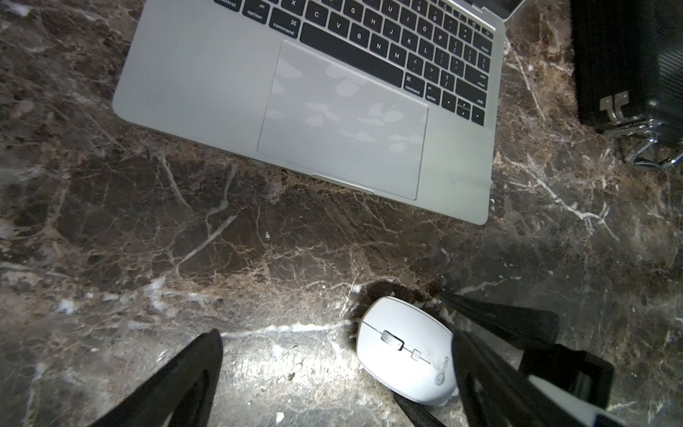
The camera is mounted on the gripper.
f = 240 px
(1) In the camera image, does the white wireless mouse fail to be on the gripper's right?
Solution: No.
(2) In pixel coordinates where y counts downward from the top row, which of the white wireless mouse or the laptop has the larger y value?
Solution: The white wireless mouse.
